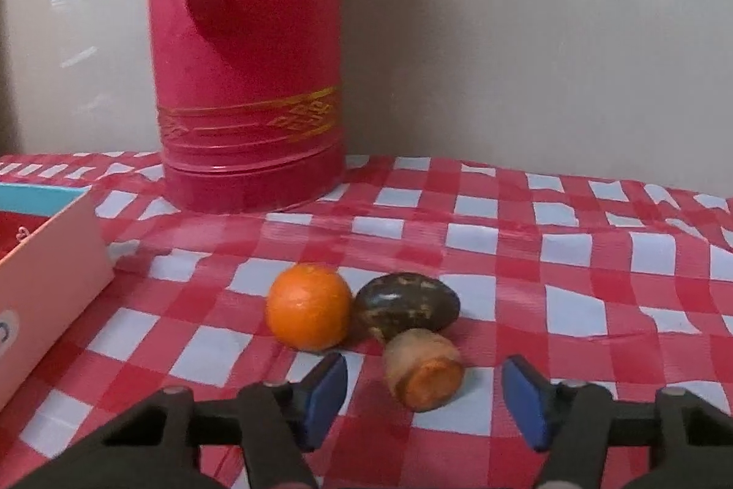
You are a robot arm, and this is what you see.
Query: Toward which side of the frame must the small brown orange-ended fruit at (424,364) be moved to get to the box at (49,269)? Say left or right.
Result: Left
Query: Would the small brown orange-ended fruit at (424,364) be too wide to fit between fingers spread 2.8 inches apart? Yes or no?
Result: No
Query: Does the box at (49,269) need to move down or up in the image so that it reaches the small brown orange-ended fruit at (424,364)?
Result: Down
